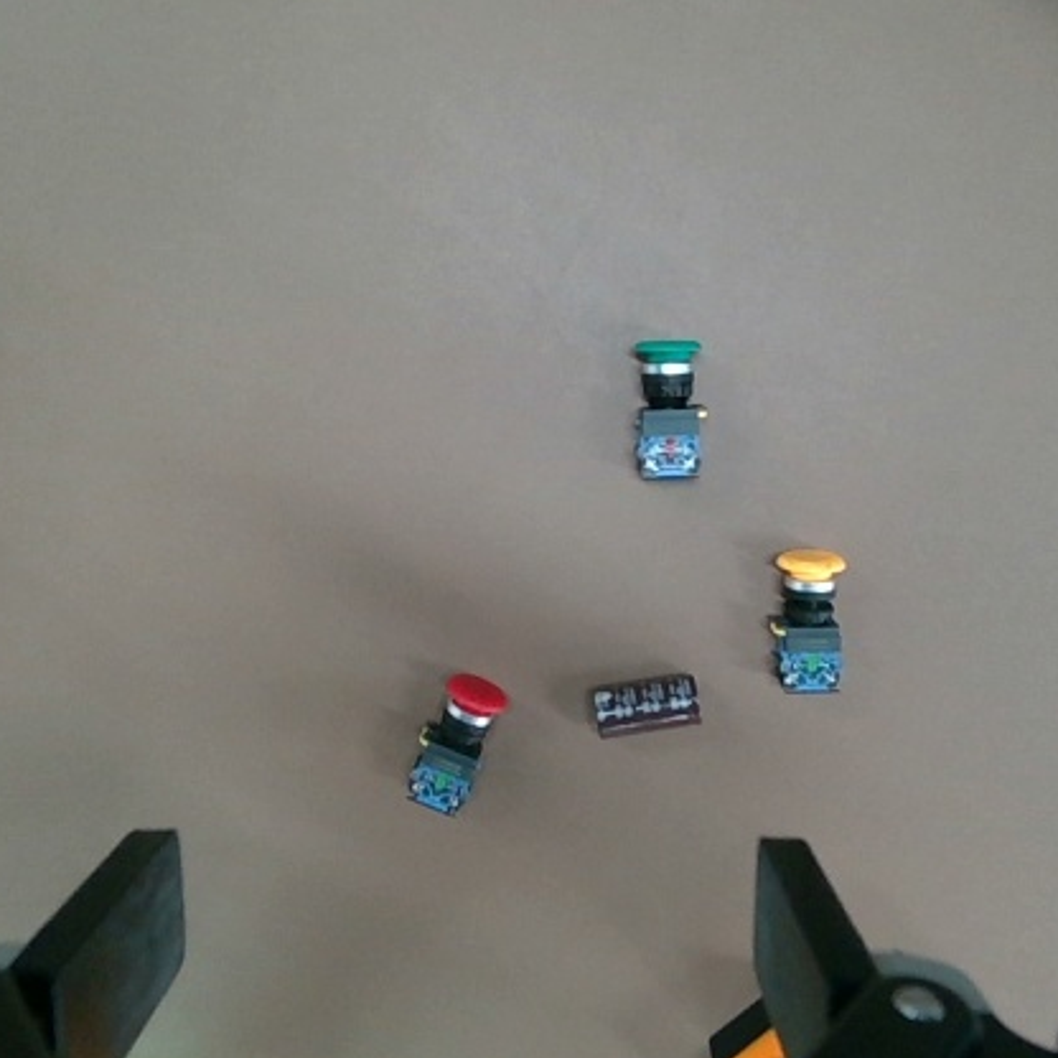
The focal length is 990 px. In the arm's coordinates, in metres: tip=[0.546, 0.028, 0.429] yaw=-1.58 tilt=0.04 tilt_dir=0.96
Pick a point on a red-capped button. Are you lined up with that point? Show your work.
Red-capped button: at (471, 693)
Spot straight below the gripper: (543, 538)
Error right in the image ≈ -0.043 m
Error up in the image ≈ -0.089 m
Image right, in the arm's axes = (cos(yaw), sin(yaw)) = (cos(-1.58), sin(-1.58)) = (-0.009, -1.000)
Image up, in the arm's axes = (-sin(yaw), cos(yaw)) = (1.000, -0.009)
Move = error right · image right + error up · image up = -0.043 · (-0.009, -1.000) + (-0.089) · (1.000, -0.009) = (-0.089, 0.044) m
Goal = tip + move = (0.546, 0.028) + (-0.089, 0.044) = (0.457, 0.072) m
Length of the move = √((-0.089)² + 0.044²) = 0.099 m
Lined up (within 0.02 m)? 0.099 ≥ 0.02, so no
